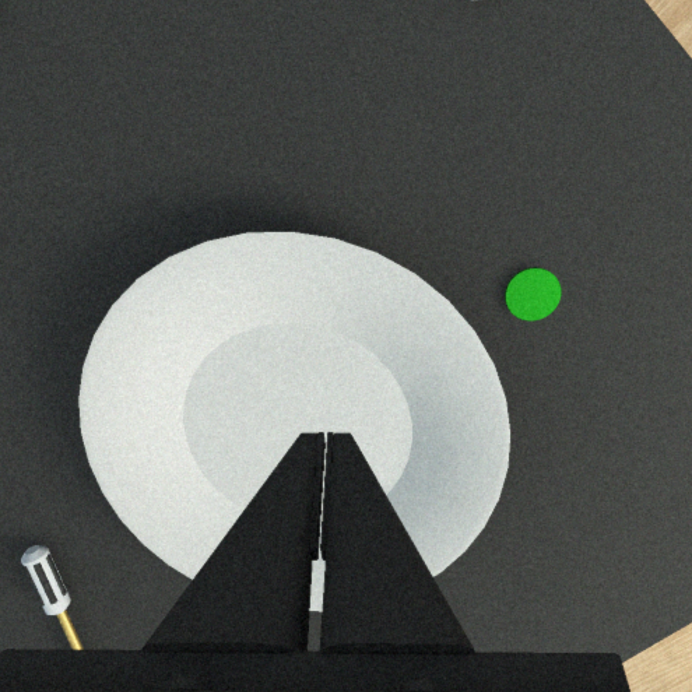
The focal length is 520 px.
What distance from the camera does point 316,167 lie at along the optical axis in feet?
0.66

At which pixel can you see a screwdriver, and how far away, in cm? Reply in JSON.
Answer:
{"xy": [49, 589], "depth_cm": 27.9}

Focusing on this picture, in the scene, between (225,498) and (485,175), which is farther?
(225,498)

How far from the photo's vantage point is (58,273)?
8.93 inches

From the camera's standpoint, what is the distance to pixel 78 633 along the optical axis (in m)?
0.31

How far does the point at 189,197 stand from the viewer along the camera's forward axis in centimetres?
20.9

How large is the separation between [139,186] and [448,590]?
242mm

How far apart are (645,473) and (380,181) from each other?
0.579ft

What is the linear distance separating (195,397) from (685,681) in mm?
1343

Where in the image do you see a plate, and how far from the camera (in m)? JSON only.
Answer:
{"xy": [281, 371], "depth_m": 0.229}

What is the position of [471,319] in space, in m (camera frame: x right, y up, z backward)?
(0.053, 0.011, -0.216)

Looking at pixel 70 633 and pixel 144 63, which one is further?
pixel 70 633

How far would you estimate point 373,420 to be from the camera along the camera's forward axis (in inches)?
9.17

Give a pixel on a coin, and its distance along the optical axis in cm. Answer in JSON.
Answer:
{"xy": [533, 294], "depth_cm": 20.7}

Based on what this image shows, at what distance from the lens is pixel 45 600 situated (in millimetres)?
281

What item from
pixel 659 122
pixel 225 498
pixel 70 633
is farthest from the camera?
pixel 70 633

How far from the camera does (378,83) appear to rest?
0.616 ft

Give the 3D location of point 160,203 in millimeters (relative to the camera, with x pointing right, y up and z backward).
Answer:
(-75, 57, -211)

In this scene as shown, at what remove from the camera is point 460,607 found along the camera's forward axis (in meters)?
0.27

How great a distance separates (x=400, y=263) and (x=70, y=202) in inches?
5.38
